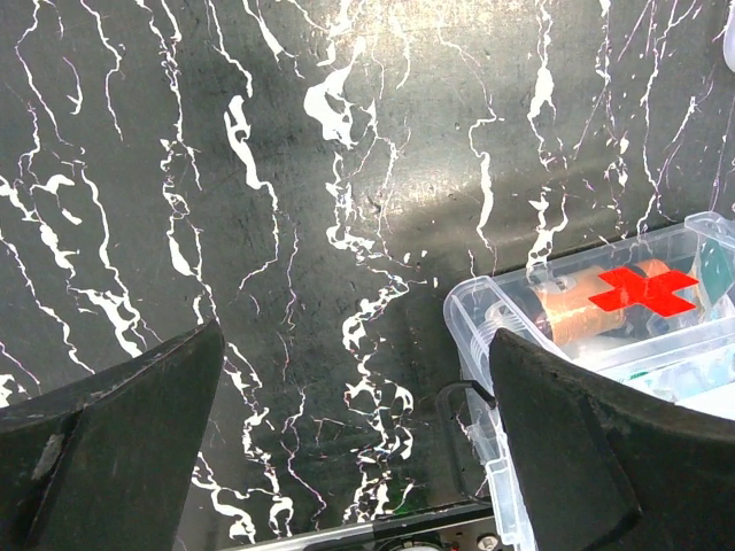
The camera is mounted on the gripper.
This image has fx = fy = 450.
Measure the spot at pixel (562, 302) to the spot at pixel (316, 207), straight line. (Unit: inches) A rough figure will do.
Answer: 6
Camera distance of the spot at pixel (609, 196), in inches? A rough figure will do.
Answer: 12
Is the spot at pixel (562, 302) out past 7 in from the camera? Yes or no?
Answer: yes
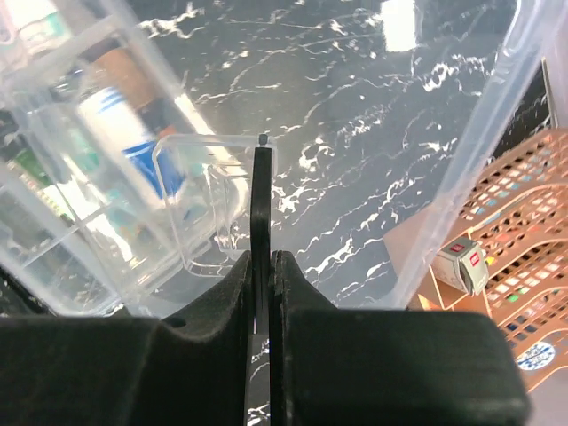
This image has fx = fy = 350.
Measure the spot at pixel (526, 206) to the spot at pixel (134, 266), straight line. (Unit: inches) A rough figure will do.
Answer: 22
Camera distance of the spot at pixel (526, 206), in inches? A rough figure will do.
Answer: 21
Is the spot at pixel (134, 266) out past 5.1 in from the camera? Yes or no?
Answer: yes
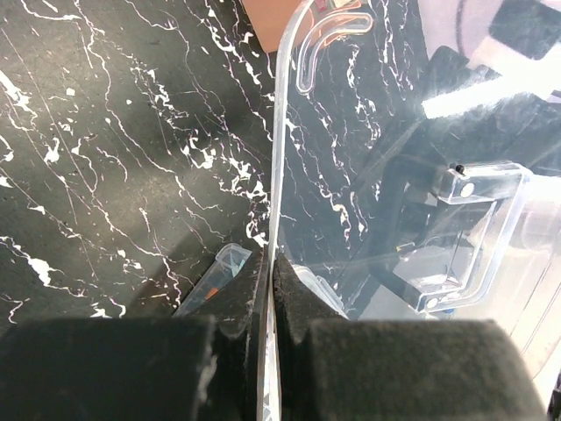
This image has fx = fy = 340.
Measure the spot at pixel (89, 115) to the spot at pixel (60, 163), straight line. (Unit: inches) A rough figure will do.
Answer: 2
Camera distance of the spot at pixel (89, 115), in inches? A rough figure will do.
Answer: 12
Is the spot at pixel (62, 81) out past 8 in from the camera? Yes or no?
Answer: yes
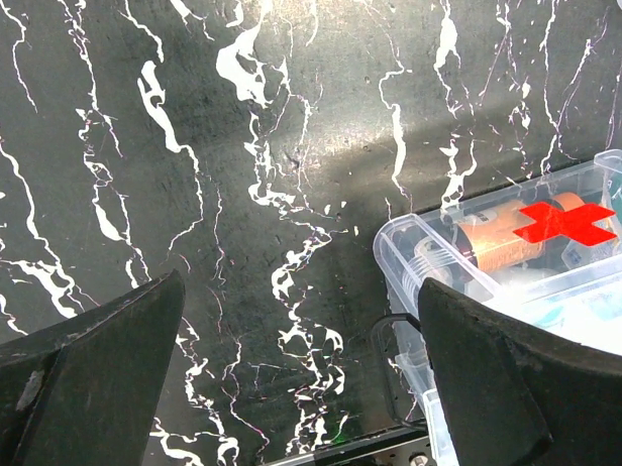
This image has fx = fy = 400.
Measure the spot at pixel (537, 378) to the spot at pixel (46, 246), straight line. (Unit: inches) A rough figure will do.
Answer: 11
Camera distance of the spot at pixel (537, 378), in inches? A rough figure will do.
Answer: 3
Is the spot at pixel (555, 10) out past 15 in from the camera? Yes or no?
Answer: no
